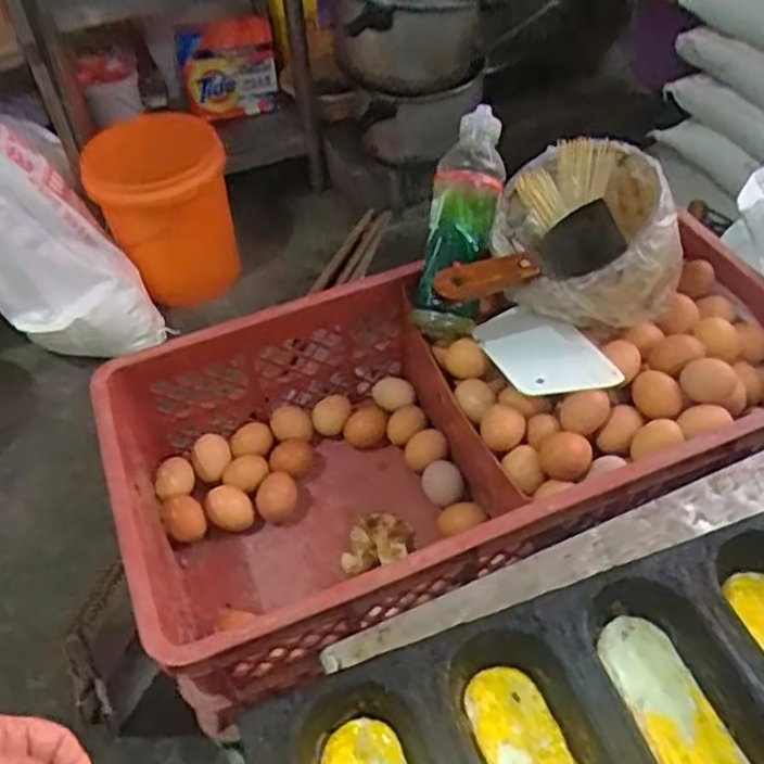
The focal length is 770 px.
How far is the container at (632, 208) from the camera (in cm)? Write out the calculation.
Endpoints: (491, 235), (680, 235)
Physical size ≈ 18.4 cm
Size in the image = 680 - 491 = 189 px
Distance from the camera = focal length * physical size / size in the image = 770 * 18.4 / 189 = 75.0 cm
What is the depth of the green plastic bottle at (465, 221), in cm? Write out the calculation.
Endpoints: (485, 104), (437, 339)
Physical size ≈ 24.2 cm
Size in the image = sqrt((485 - 437)^2 + (339 - 104)^2) = 240 px
Distance from the camera = focal length * physical size / size in the image = 770 * 24.2 / 240 = 77.6 cm
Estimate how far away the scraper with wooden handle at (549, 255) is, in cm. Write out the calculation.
Endpoints: (445, 300), (617, 222)
Physical size ≈ 18.1 cm
Size in the image = sqrt((617 - 445)^2 + (300 - 222)^2) = 189 px
Distance from the camera = focal length * physical size / size in the image = 770 * 18.1 / 189 = 73.7 cm
